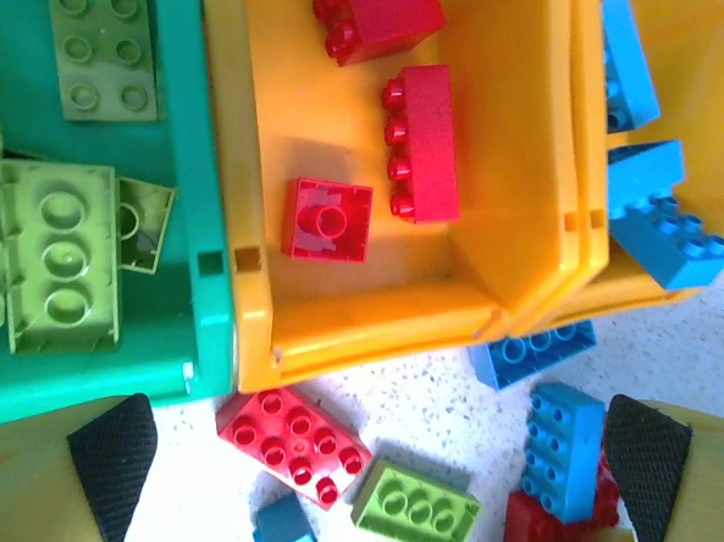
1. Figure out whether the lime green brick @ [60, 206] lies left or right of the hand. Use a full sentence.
With the gripper as reference, the lime green brick @ [60, 206] sits to the left.
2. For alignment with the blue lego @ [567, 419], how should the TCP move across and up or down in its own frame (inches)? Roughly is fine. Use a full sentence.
Aligning the claw with the blue lego @ [567, 419] in the tool frame takes 4 in to the right and 5 in down.
